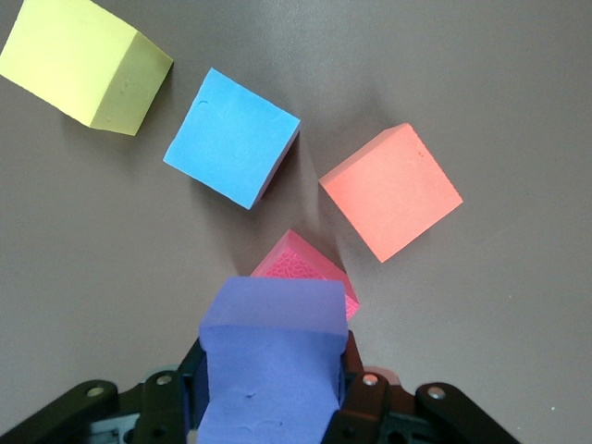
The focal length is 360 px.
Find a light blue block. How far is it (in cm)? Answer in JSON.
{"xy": [232, 139], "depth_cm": 20.9}
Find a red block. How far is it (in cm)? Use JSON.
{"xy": [309, 268], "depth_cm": 21.9}
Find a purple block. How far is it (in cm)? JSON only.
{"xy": [274, 357], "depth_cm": 13.4}
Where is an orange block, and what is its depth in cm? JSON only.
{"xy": [389, 191], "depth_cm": 21.3}
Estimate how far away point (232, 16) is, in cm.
25.2
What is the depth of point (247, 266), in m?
0.283
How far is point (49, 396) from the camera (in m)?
0.302
